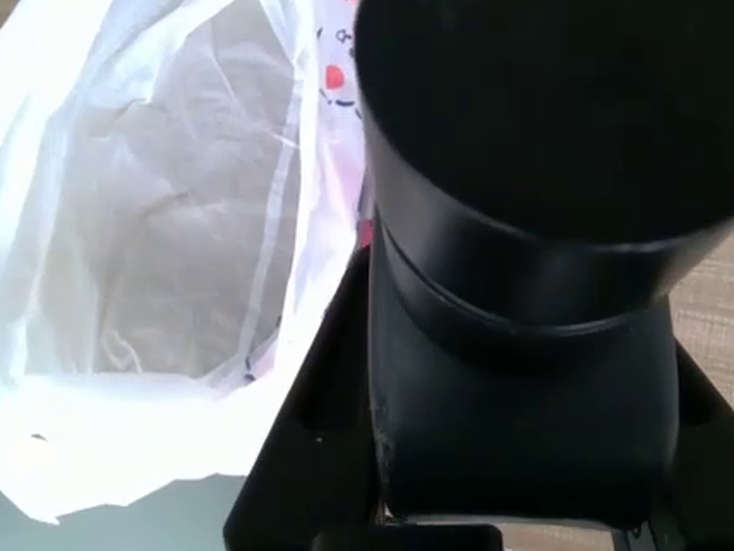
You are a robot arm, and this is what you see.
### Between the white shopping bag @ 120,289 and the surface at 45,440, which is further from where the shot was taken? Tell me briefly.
The white shopping bag @ 120,289.

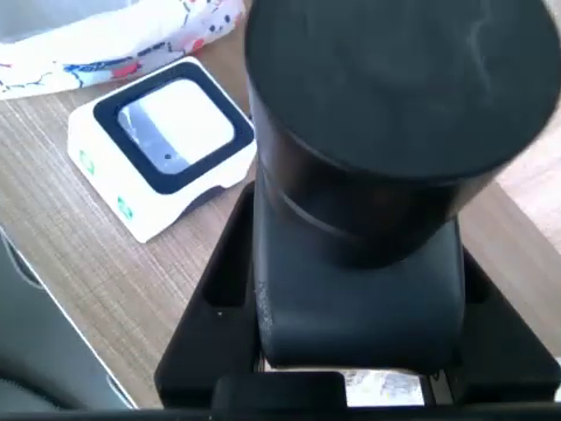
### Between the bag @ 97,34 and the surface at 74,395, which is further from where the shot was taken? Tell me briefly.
The surface at 74,395.

